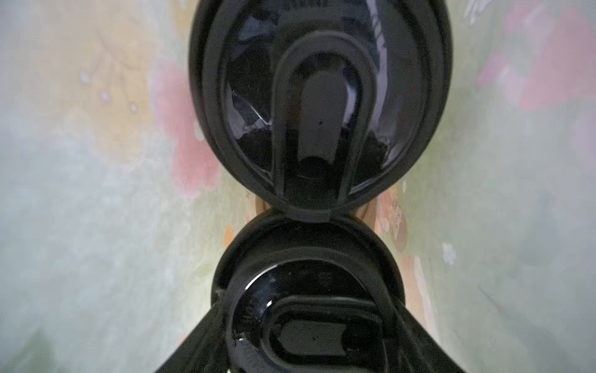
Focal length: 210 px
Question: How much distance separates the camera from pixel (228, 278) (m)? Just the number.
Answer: 0.085

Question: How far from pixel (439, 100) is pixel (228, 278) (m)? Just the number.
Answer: 0.097

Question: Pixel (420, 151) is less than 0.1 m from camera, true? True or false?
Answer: true

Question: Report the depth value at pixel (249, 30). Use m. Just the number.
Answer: 0.060

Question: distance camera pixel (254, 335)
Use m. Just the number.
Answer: 0.073

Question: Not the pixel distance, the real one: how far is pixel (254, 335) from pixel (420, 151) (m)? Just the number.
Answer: 0.084

